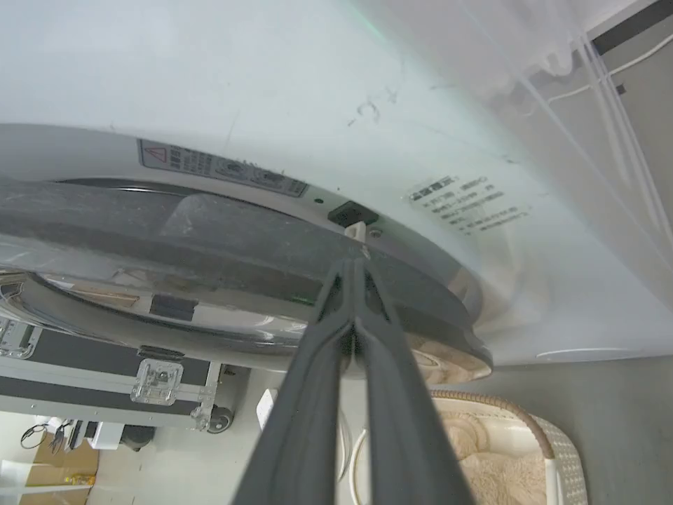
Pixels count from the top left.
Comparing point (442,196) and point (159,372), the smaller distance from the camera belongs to point (442,196).
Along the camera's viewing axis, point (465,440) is 51.2 centimetres out.
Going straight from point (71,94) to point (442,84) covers 11.0 centimetres.
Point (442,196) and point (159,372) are 113.5 centimetres apart.
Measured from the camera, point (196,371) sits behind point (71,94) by 101.7 centimetres.
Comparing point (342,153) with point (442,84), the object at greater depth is point (342,153).
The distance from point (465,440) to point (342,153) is 54.2 centimetres.
